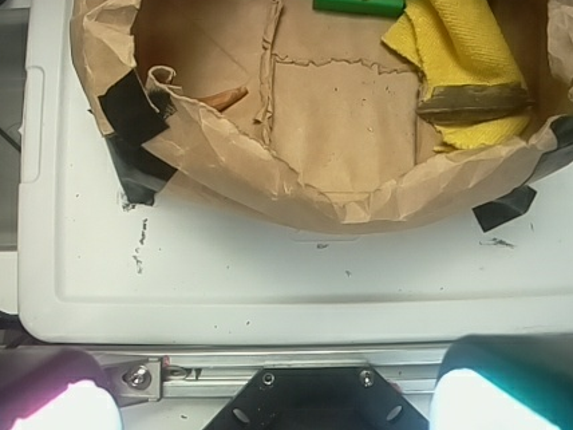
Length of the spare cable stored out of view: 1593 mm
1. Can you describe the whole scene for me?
A brown paper container with crumpled edges sits on a white plastic surface, held with pieces of black tape. Inside it are a yellow cloth, a green object and a small pointed orange-brown piece. Metal rails and a black bracket run along the bottom of the view, with dark, glowing shapes in both lower corners.
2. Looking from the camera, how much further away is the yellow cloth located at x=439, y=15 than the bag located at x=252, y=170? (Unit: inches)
4.4 in
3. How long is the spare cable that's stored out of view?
The spare cable is 1593 mm long.
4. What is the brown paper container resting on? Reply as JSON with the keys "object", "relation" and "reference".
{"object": "brown paper container", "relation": "on", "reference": "white plastic surface"}
